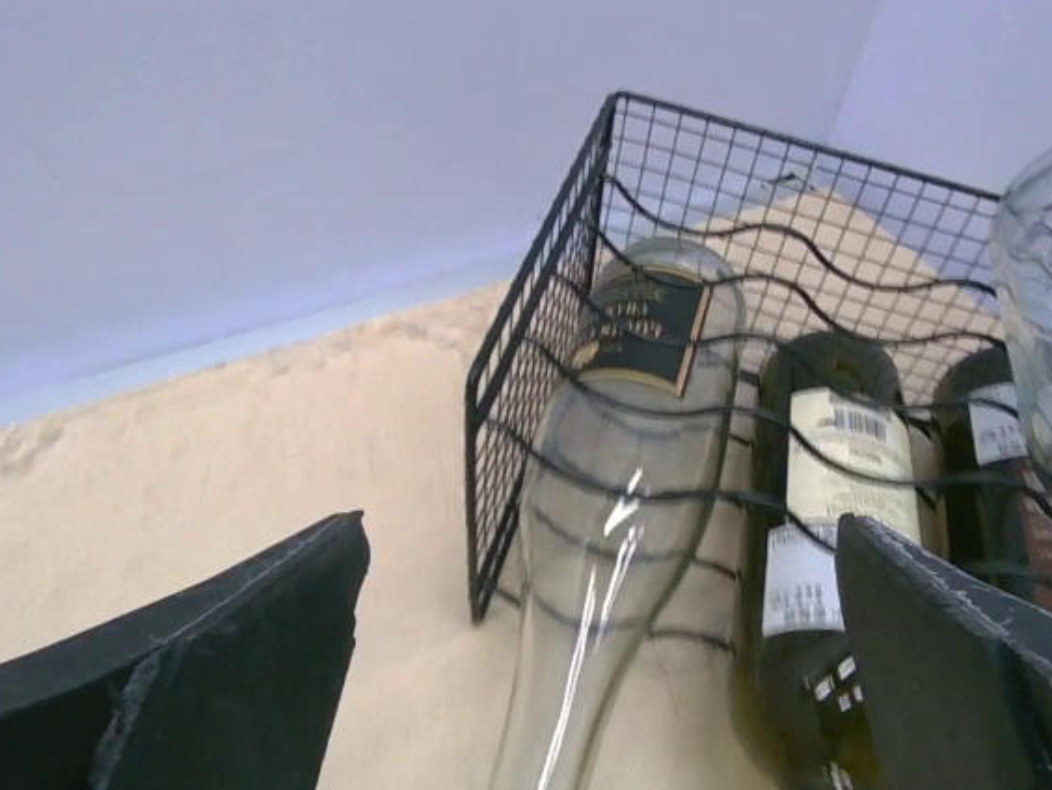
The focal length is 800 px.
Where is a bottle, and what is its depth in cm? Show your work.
Pixel: (609, 546)
Opposite edges: (521, 525), (684, 571)
Size in the image = sqrt((684 - 521)^2 + (571 - 525)^2) = 169 px
Actual size ≈ 6.7 cm
Depth = focal length * actual size / size in the image = 800 * 6.7 / 169 = 31.7 cm
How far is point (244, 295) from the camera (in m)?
0.42
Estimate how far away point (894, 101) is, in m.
0.60
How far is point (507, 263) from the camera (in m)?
0.50
